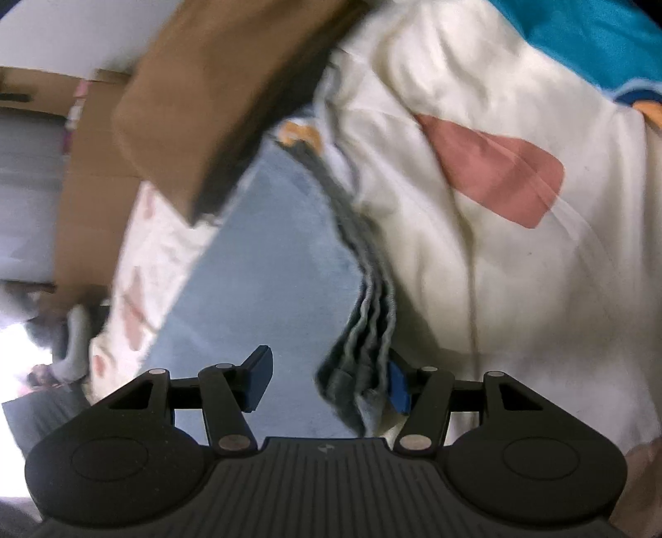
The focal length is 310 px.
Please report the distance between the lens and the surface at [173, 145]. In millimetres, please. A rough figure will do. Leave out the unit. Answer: 242
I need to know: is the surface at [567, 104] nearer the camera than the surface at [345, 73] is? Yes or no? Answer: Yes.
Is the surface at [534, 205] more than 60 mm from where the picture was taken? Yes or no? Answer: Yes.
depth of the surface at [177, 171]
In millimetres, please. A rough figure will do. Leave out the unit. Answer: 250
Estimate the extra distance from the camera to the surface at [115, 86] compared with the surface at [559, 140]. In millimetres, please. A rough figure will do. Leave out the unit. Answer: 243
